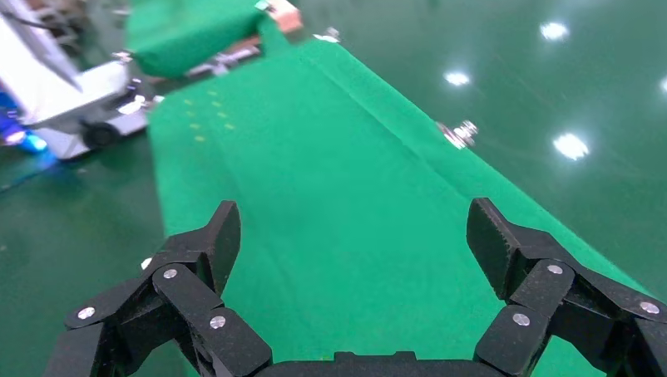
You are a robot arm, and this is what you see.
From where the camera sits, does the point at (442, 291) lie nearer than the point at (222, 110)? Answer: Yes
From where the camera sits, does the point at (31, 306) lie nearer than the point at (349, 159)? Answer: No
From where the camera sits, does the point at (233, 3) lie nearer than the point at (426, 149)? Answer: No
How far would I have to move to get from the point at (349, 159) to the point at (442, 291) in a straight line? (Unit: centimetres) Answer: 30.9
